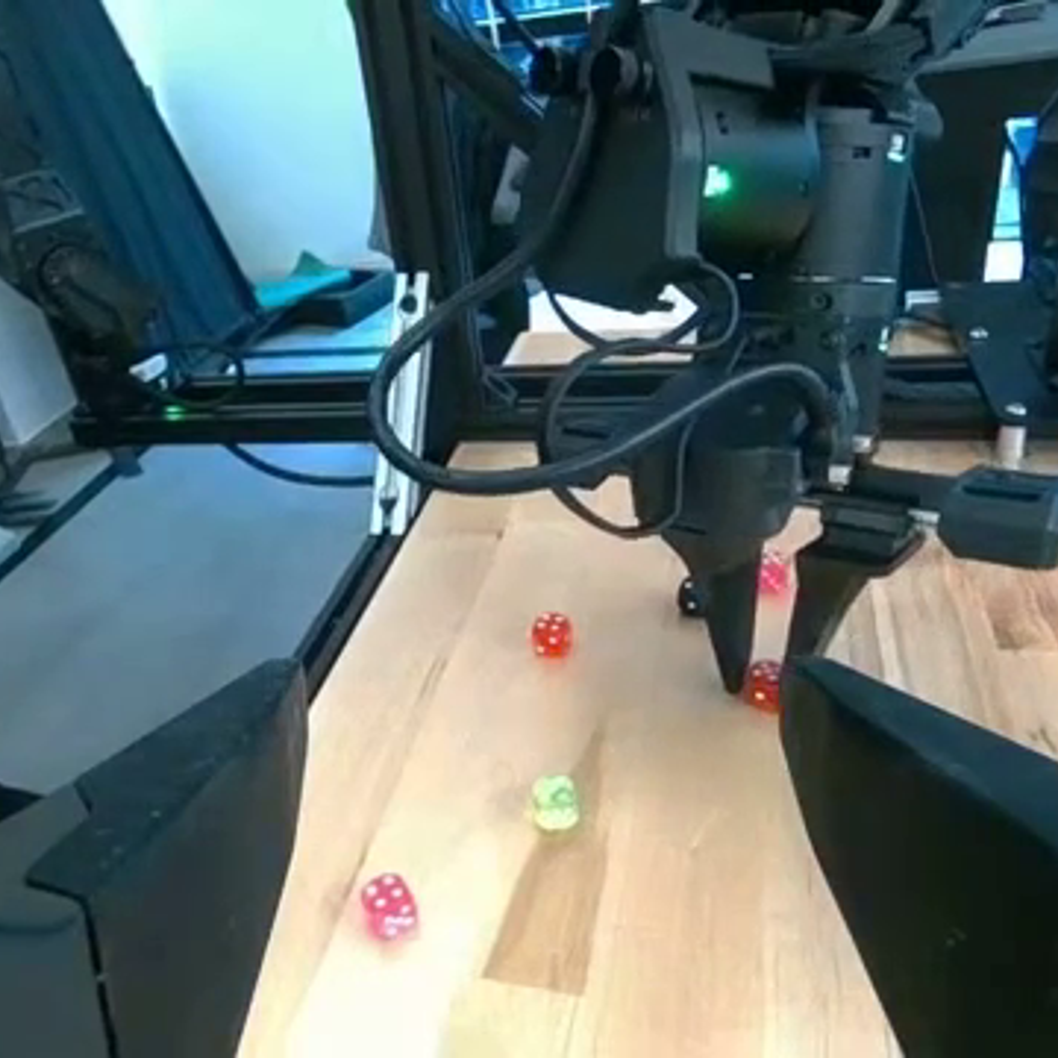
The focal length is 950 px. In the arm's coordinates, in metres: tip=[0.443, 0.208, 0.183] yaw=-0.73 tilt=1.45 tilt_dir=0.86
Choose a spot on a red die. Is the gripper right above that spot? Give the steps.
Red die: pixel (386, 897)
Where the gripper would land: below the picture
Error right in the picture ≈ -0.064 m
Error up in the picture ≈ 0.121 m
Picture right, in the arm's axes = (cos(yaw), sin(yaw)) = (cos(-0.73), sin(-0.73)) = (0.745, -0.667)
Picture up, in the arm's axes = (-sin(yaw), cos(yaw)) = (0.667, 0.745)
Move = error right × picture right + error up × picture up = -0.064 × (0.745, -0.667) + 0.121 × (0.667, 0.745) = (0.033, 0.133) m
Target = tip + move = (0.443, 0.208) + (0.033, 0.133) = (0.476, 0.341) m
Length of the move = √(0.033² + 0.133²) = 0.137 m
Lined up (within 0.02 m)? 0.137 ≥ 0.02, so no
